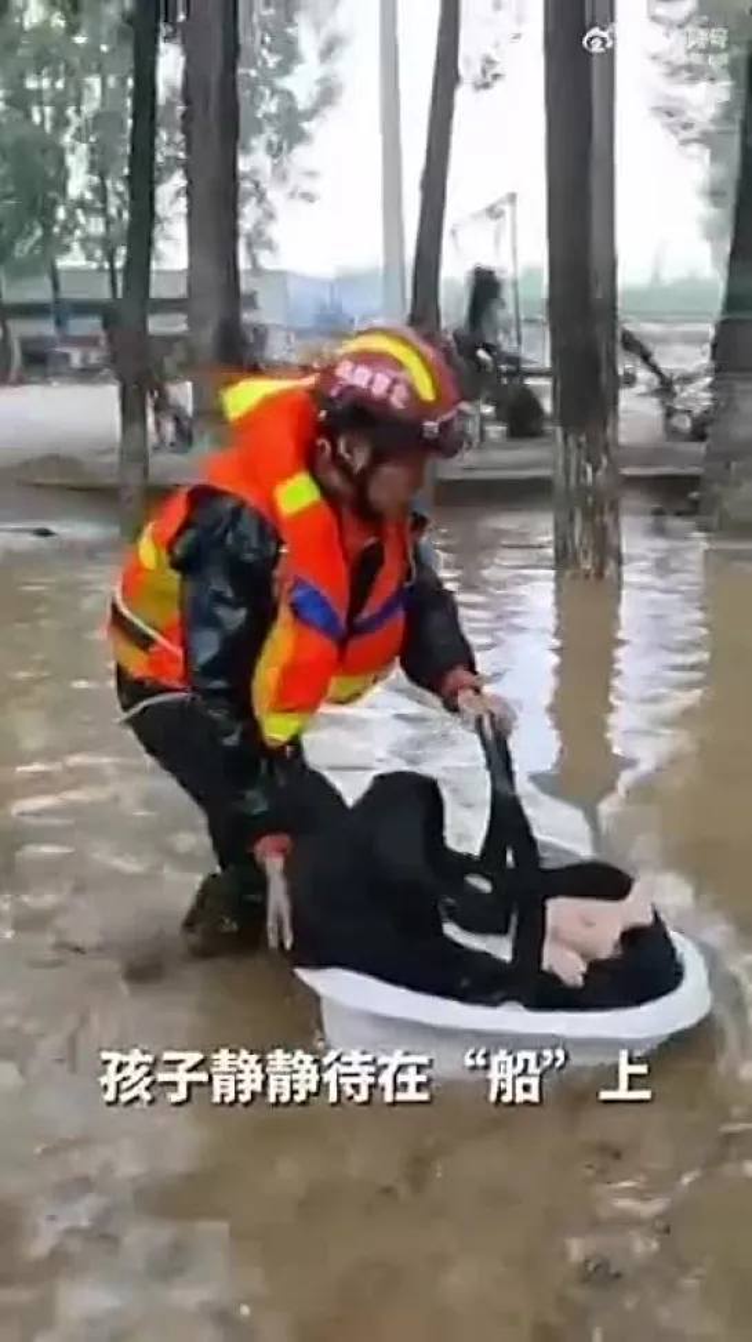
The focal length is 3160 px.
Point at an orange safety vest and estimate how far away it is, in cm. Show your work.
Position in the image: (301, 573)
Edge pixels: (246, 380), (293, 739)
Span in pixels = √((293 − 246)² + (739 − 380)²) = 362 px
Real span ≈ 54.0 cm
Distance from the camera = focal length × real span ÷ span in pixels = 3160 × 54.0 ÷ 362 = 471.4 cm
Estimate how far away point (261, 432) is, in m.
4.71
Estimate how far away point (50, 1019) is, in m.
4.87
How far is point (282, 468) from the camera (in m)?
4.69
